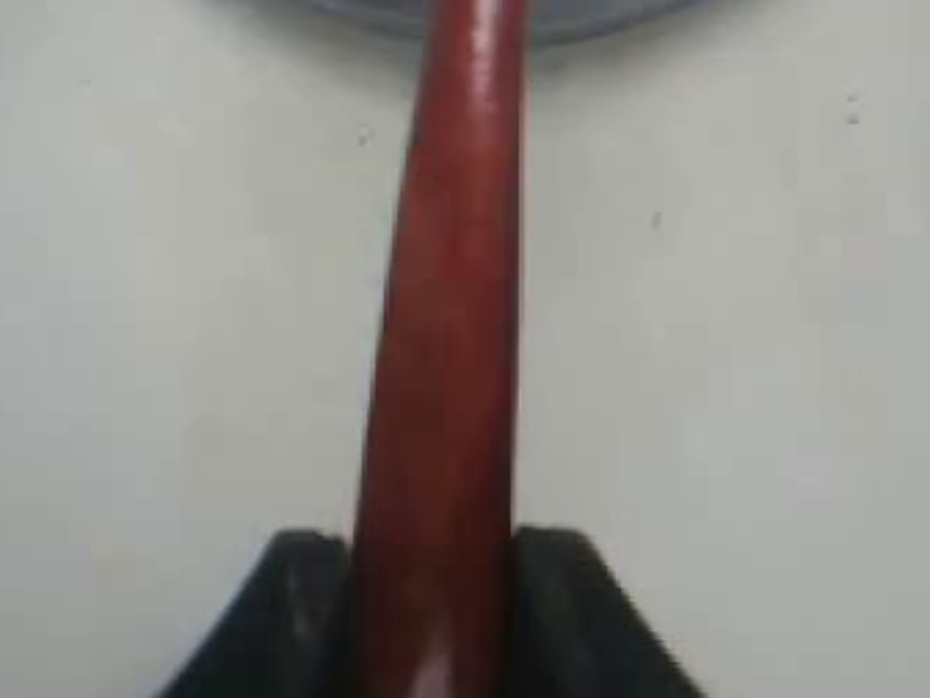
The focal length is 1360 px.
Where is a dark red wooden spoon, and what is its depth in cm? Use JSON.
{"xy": [434, 500], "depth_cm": 10.6}
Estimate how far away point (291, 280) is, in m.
0.269
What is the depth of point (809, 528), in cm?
36.7
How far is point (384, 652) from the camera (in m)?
0.106
